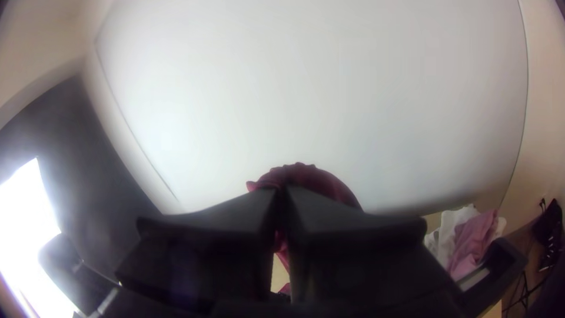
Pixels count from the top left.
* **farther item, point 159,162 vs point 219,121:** point 159,162
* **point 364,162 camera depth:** 23.7 inches
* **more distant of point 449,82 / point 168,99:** point 168,99
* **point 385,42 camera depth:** 16.2 inches
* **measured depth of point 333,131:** 22.9 inches
